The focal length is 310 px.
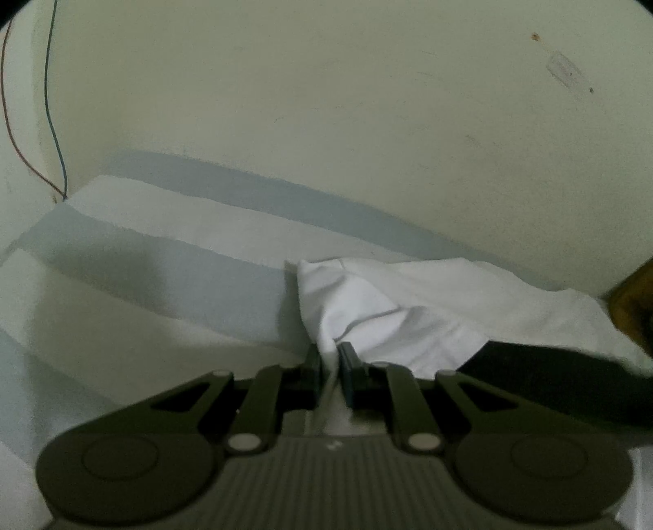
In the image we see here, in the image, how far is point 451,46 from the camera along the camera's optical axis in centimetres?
16.0

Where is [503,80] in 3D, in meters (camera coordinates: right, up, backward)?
(0.128, 0.156, -0.171)

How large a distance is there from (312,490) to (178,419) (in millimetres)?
40

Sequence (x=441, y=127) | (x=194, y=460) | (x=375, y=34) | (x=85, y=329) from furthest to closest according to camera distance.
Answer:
1. (x=441, y=127)
2. (x=375, y=34)
3. (x=85, y=329)
4. (x=194, y=460)

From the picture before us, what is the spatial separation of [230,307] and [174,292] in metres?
0.033

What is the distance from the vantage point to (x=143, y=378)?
0.376 ft

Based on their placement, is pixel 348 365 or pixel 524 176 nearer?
pixel 348 365

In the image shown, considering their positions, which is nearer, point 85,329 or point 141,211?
point 85,329

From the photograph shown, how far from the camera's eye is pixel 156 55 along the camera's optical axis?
6.54 inches

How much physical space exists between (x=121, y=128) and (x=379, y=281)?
288 millimetres

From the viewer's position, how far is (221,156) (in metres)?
0.241

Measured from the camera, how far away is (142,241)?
0.156 meters

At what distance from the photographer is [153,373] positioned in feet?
0.389

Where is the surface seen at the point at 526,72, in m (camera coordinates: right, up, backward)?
(0.147, 0.163, -0.159)

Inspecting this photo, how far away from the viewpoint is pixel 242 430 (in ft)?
0.203

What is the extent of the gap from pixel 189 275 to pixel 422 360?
13.8 centimetres

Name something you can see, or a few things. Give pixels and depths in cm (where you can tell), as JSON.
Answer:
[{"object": "black garment", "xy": [551, 374]}, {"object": "cream wall", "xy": [326, 101], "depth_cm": 20.5}, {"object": "white garment", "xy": [367, 310], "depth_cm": 17.4}, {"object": "bed sheet", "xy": [143, 285], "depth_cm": 14.1}]

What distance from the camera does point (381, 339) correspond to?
163mm
